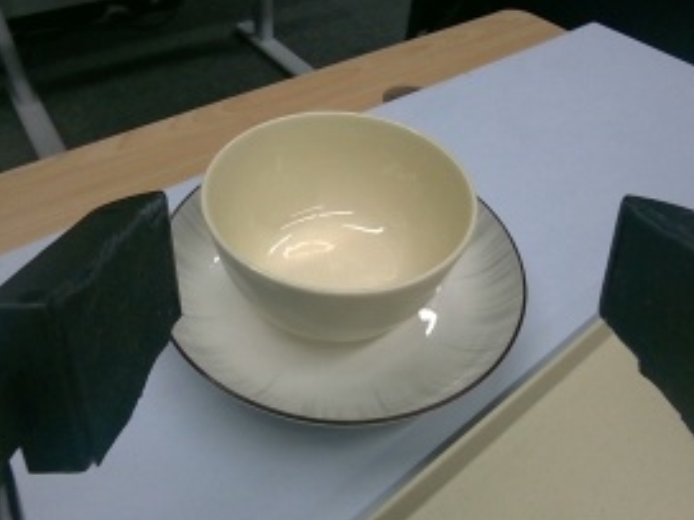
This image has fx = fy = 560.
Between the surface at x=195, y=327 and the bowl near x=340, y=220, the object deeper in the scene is the bowl near x=340, y=220.
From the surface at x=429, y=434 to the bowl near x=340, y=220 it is 12.9 cm.
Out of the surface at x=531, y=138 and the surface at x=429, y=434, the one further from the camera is the surface at x=531, y=138.
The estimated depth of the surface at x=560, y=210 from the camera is 35.6 cm.
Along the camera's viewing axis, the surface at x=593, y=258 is 32.8 cm out.
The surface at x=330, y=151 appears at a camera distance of 29.1 cm.
